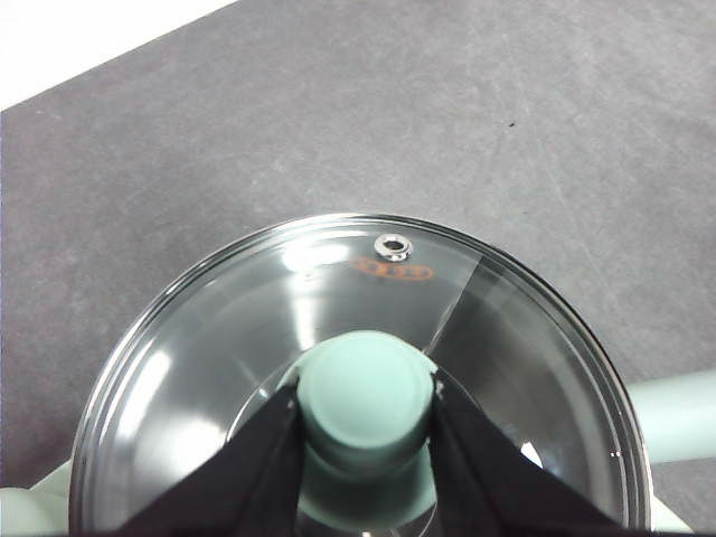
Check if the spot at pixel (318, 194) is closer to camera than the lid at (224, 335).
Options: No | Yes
No
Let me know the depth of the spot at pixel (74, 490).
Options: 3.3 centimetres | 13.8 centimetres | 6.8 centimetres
13.8 centimetres
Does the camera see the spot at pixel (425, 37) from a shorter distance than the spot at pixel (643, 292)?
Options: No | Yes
No
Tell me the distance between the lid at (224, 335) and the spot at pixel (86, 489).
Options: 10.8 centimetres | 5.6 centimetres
5.6 centimetres
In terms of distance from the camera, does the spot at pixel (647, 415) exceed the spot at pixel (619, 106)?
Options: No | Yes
No
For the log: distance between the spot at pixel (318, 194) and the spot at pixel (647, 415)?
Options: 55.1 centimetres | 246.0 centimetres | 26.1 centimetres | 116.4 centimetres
26.1 centimetres
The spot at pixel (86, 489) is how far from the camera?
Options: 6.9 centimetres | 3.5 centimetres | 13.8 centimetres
13.8 centimetres
